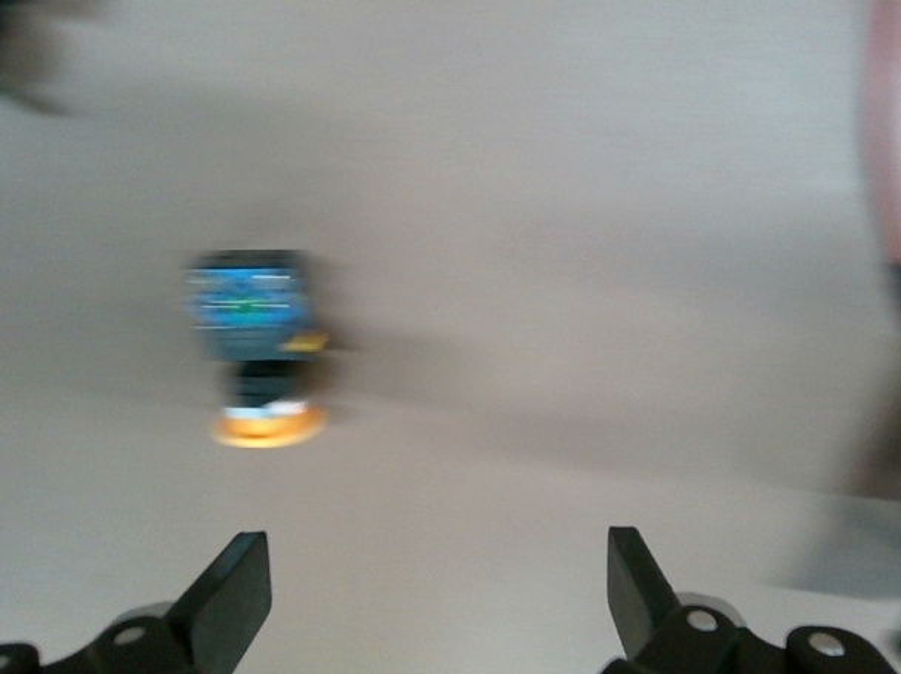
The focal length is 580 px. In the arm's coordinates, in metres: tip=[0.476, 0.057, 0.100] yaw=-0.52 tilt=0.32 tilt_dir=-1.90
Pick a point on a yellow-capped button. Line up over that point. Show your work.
Yellow-capped button: at (259, 340)
Going straight down, the gripper lands at: (439, 366)
Error right in the picture ≈ -0.070 m
Error up in the picture ≈ 0.029 m
Picture right, in the arm's axes = (cos(yaw), sin(yaw)) = (cos(-0.52), sin(-0.52)) = (0.868, -0.497)
Picture up, in the arm's axes = (-sin(yaw), cos(yaw)) = (0.497, 0.868)
Move = error right × picture right + error up × picture up = -0.070 × (0.868, -0.497) + 0.029 × (0.497, 0.868) = (-0.046, 0.060) m
Target = tip + move = (0.476, 0.057) + (-0.046, 0.060) = (0.430, 0.117) m
Length of the move = √((-0.046)² + 0.060²) = 0.076 m
Lined up before moving (within 0.02 m)? 0.076 ≥ 0.02, so no
